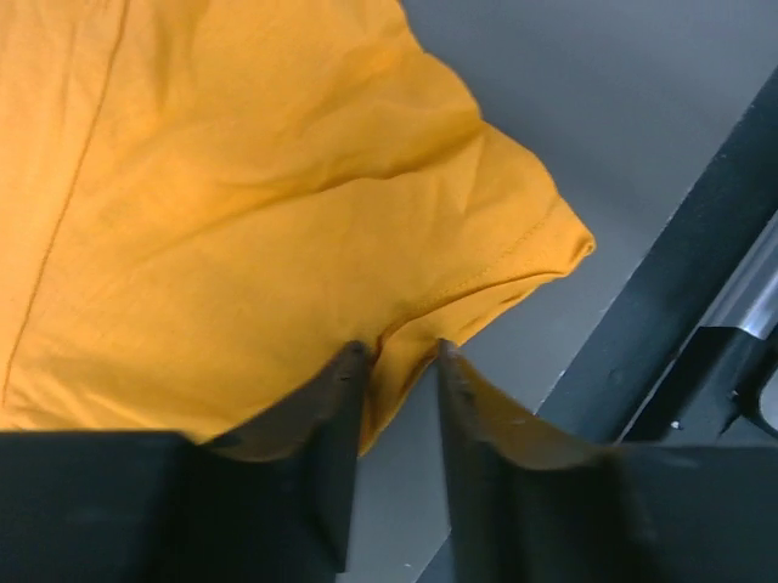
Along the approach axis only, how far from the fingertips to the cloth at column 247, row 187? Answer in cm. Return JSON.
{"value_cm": 3.4}
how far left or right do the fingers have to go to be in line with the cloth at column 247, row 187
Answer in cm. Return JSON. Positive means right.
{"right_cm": -4.6}
